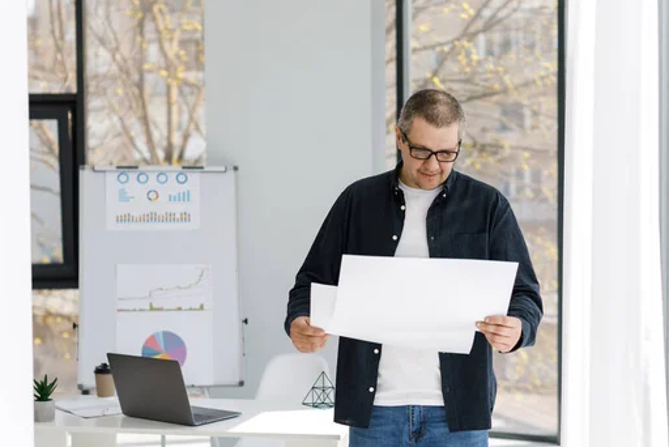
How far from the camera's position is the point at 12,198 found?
126cm

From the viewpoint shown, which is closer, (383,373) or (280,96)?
(383,373)

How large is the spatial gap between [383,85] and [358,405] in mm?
2945

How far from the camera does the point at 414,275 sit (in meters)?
2.12

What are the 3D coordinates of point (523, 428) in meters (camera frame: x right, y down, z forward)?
(1.10, 1.20, 5.27)

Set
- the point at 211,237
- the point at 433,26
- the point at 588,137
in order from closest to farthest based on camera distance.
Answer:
the point at 588,137 → the point at 211,237 → the point at 433,26

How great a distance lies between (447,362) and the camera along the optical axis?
2209 mm

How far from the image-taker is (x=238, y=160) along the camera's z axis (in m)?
4.74

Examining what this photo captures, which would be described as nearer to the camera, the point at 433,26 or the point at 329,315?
the point at 329,315

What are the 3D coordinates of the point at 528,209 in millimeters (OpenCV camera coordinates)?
(1117, -79, 5190)

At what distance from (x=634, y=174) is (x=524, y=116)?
3438 millimetres

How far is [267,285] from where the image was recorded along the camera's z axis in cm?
472

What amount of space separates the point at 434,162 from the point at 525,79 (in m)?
3.12

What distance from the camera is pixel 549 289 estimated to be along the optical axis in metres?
5.14

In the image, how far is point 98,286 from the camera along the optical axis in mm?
4419

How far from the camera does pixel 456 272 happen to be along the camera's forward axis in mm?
2083

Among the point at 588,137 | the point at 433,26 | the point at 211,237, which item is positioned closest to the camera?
the point at 588,137

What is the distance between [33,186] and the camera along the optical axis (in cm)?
534

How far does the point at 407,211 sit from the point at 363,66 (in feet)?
8.11

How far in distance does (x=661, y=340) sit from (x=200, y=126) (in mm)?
3932

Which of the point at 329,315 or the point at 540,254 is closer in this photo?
the point at 329,315

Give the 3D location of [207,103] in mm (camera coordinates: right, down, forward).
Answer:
(-682, -640, 4792)

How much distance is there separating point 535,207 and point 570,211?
10.5ft
